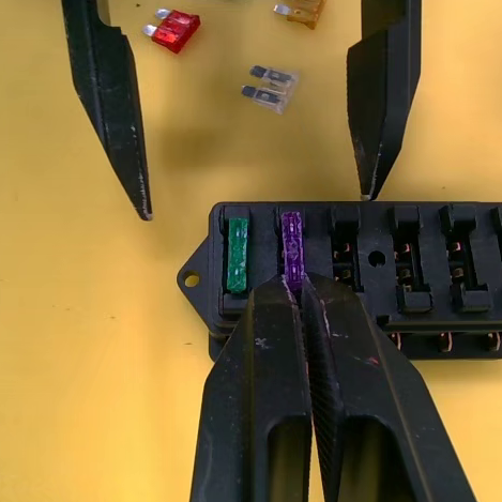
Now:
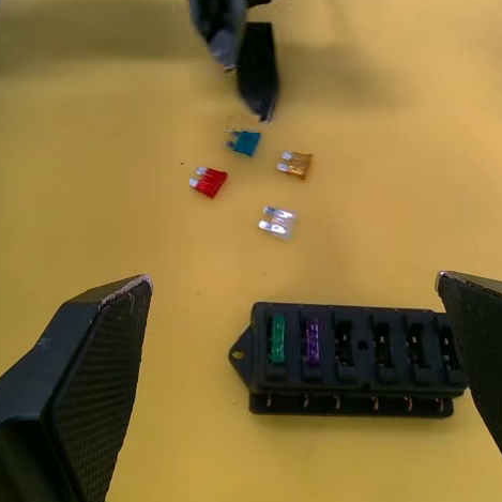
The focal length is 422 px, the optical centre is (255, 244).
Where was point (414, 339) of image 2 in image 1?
[459, 246]
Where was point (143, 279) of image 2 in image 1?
on the gripper
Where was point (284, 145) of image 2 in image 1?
out of view
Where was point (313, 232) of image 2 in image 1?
[319, 102]
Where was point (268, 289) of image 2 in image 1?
[250, 179]
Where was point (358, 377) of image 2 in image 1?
[369, 307]
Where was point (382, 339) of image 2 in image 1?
[408, 248]
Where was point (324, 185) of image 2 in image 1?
[340, 37]
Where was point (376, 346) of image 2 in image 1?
[398, 258]
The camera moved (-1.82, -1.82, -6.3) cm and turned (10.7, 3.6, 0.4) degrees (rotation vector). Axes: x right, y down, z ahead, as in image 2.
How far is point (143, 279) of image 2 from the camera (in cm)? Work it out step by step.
In image 1: it moves with the camera, so can't triangulate
Estimated depth ~ 10.2 cm
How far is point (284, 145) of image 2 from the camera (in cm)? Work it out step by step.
In image 1: out of view, so can't triangulate
Estimated depth ~ 27.0 cm
